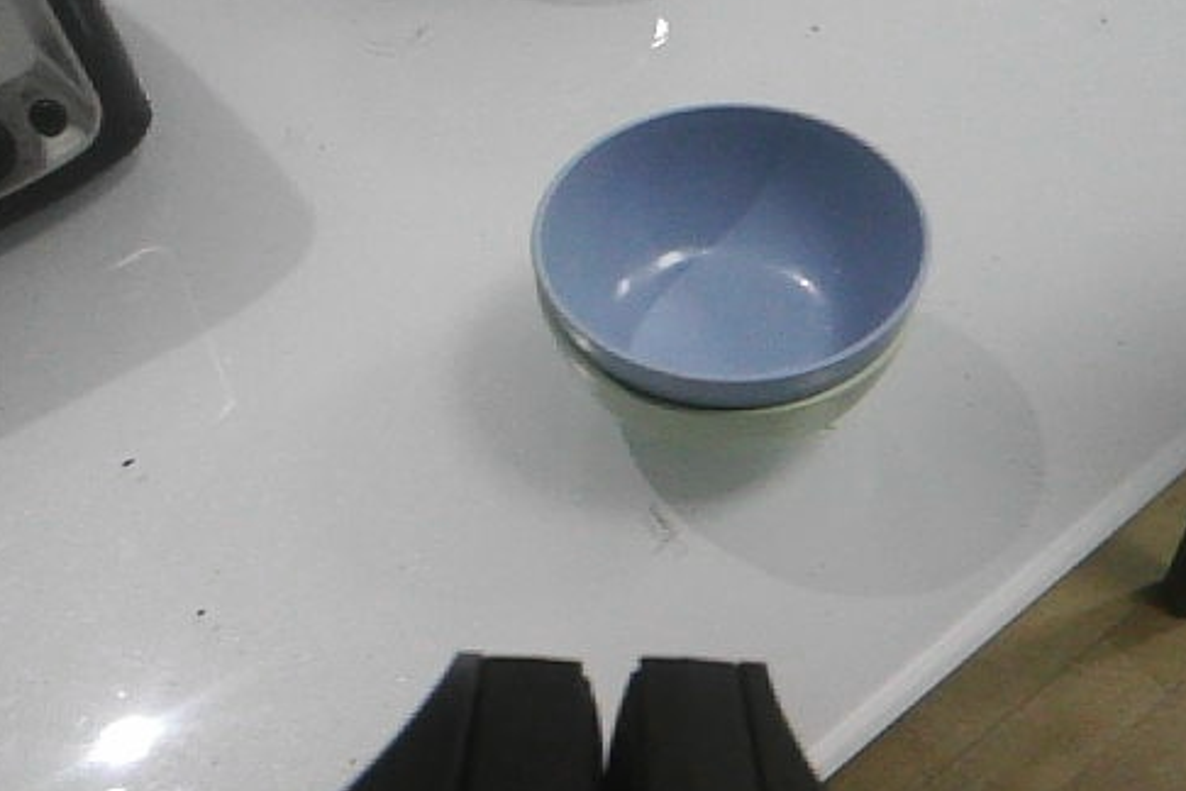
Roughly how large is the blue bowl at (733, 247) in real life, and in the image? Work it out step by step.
True size ≈ 13.1 cm
Edge pixels: (533, 256), (923, 256)
Size in pixels = 923 − 533 = 390 px
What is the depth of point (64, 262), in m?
0.516
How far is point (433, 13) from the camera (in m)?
0.607
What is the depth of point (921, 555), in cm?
41.5
